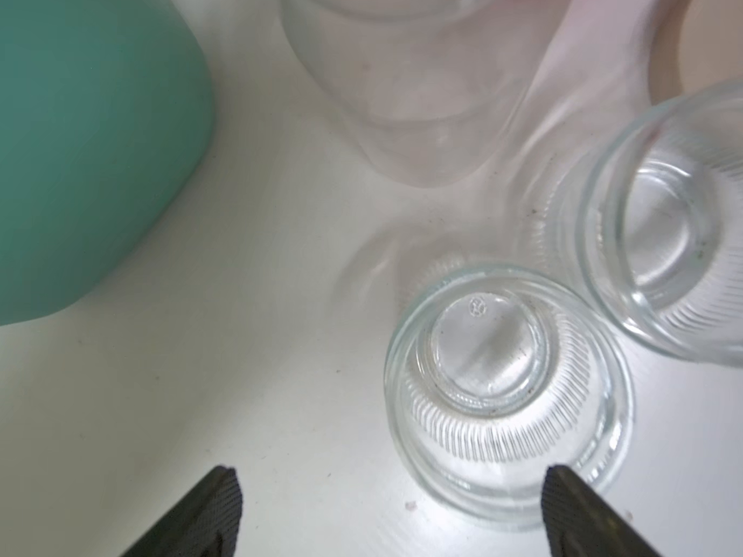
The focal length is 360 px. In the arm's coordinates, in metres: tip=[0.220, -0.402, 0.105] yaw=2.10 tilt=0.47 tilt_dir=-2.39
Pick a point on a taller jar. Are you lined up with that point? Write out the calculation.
Taller jar: at (419, 39)
Going straight down, the gripper lands at: (412, 382)
Offset right in the image: about 0.005 m
Offset up in the image: about 0.156 m
Image right, in the arm's axes = (cos(yaw), sin(yaw)) = (cos(2.10), sin(2.10)) = (-0.505, 0.863)
Image up, in the arm's axes = (-sin(yaw), cos(yaw)) = (-0.863, -0.505)
Move = offset right * image right + offset up * image up = 0.005 * (-0.505, 0.863) + 0.156 * (-0.863, -0.505) = (-0.137, -0.074) m
New position = tip + move = (0.220, -0.402) + (-0.137, -0.074) = (0.083, -0.476) m
Distance to move = sqrt((-0.137)^2 + (-0.074)^2) = 0.156 m
Lined up (within 0.02 m)? 0.156 >= 0.02, so no
